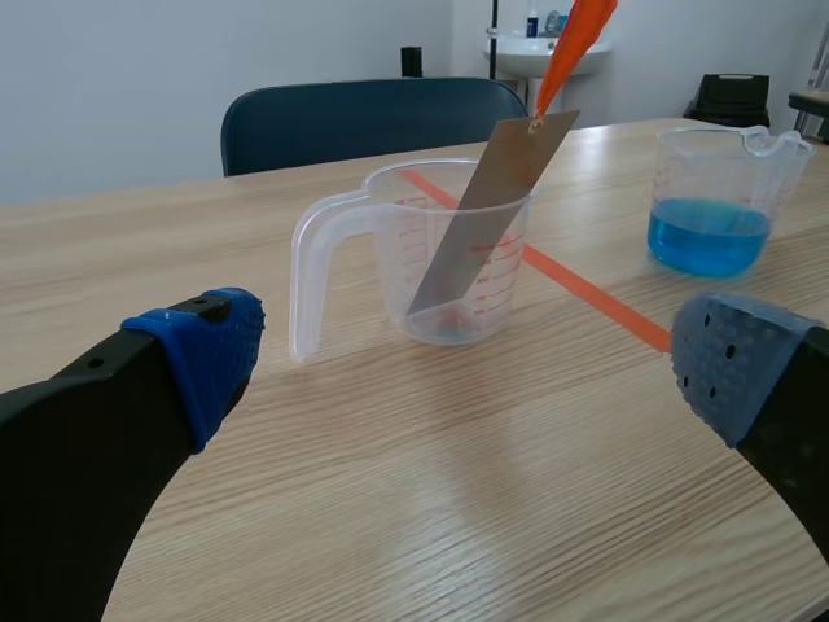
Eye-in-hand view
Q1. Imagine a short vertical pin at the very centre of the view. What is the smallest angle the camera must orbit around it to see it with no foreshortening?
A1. 31°.

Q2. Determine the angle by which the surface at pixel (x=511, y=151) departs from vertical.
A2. 29°.

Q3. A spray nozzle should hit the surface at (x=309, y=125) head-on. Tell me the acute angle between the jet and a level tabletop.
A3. 35°.

